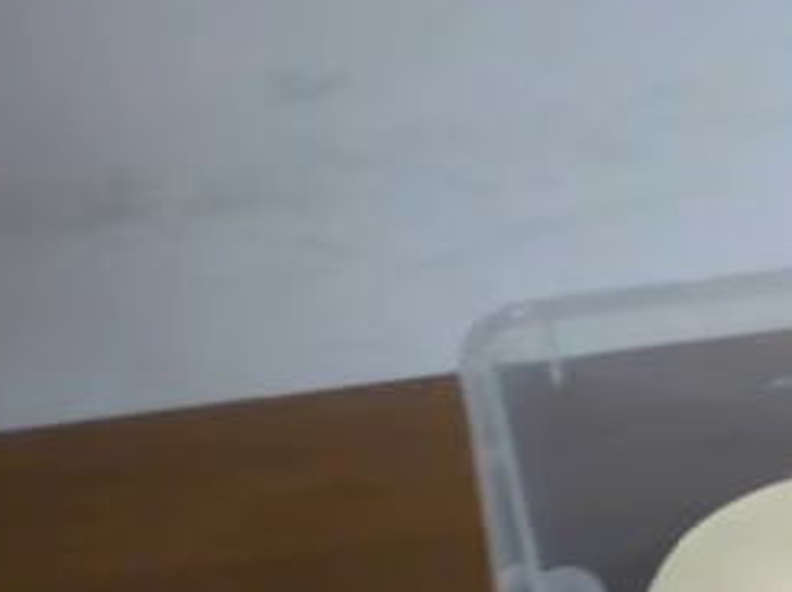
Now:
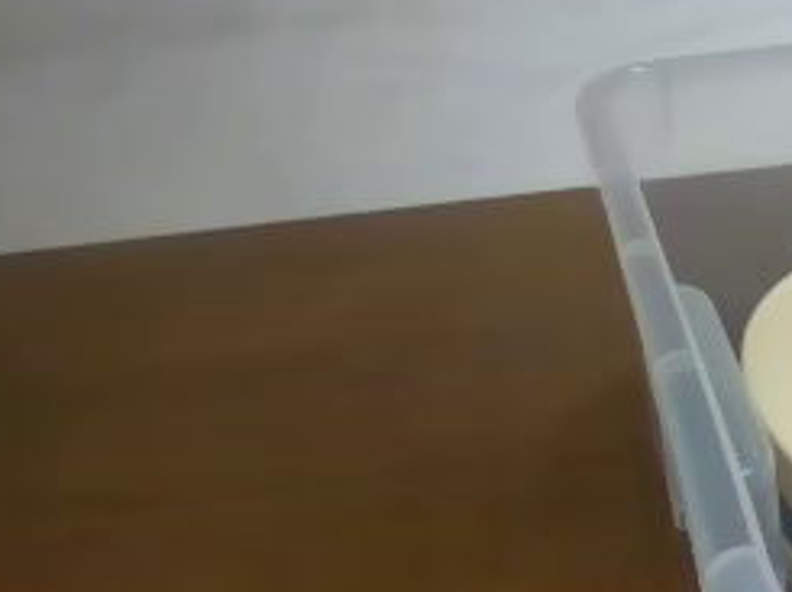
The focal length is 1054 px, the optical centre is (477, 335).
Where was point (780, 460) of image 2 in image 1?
out of view
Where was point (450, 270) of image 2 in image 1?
[343, 470]
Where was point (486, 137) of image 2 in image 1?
[381, 321]
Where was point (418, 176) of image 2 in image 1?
[311, 360]
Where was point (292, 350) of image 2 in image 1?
[171, 573]
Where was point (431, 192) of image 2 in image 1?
[325, 376]
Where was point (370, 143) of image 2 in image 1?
[260, 329]
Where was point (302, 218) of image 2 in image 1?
[190, 405]
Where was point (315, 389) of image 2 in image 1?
out of view
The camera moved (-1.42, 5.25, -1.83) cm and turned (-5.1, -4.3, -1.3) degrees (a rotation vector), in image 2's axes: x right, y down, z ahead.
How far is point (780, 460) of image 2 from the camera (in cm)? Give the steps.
Match in image 1: out of view, so can't triangulate
Estimated depth ≈ 25.5 cm
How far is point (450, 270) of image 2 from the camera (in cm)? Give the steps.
Match in image 1: (343, 470)
Lens distortion: small
With the camera's turn undone = (343, 470) rotated by (5.1, 4.3, 1.3) degrees = (422, 373)
Shift in y = 373 − 270 = 103 px
Pixels from centre = 373 − 335 = 38 px
Depth = (focal length × move down − pixels from centre × move ahead) ÷ shift = (1054 × 5.25 − 38 × (-1.83)) ÷ 103 = (5533.5 − (-69.54)) ÷ 103 = 5603.04 ÷ 103 = 54.4 cm
